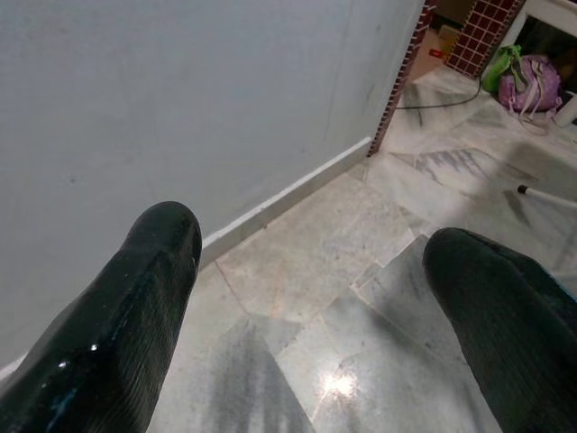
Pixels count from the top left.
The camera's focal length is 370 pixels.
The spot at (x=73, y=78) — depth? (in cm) 43.2 cm
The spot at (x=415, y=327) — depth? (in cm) 90.8 cm
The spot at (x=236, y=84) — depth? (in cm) 63.1 cm
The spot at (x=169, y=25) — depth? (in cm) 47.7 cm
